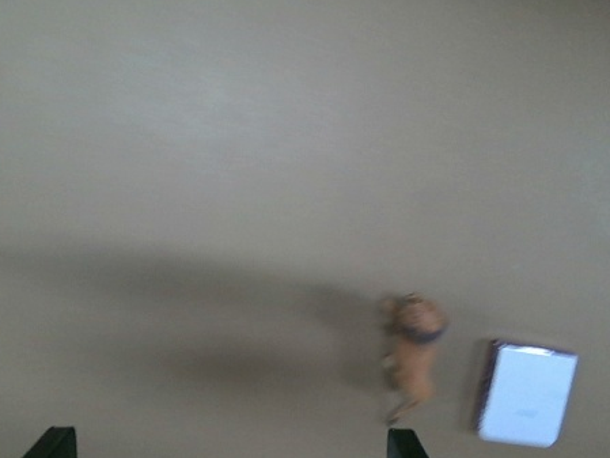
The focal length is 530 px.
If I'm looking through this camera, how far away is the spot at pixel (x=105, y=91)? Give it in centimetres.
Approximately 40.9 cm.
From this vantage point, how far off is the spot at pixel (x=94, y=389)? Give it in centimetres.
Approximately 43.0 cm.
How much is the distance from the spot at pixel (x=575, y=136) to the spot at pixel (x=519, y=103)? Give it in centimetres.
Approximately 5.8 cm.
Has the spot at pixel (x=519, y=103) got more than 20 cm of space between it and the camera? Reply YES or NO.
YES.
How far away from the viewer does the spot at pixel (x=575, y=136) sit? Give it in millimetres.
Approximately 471 mm.
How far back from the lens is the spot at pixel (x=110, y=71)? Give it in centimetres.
Approximately 40.8 cm.
